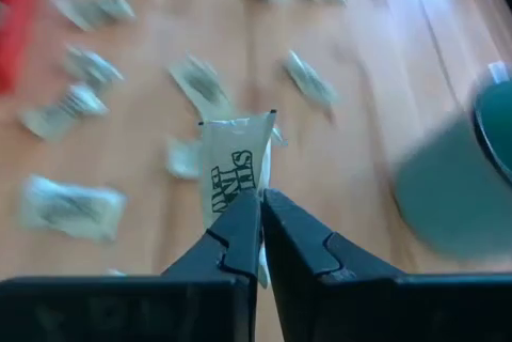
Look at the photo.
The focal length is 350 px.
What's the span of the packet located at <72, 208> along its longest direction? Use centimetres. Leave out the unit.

6

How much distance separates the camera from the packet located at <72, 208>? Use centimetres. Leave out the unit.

22

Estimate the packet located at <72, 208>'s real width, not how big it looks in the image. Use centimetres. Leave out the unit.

3

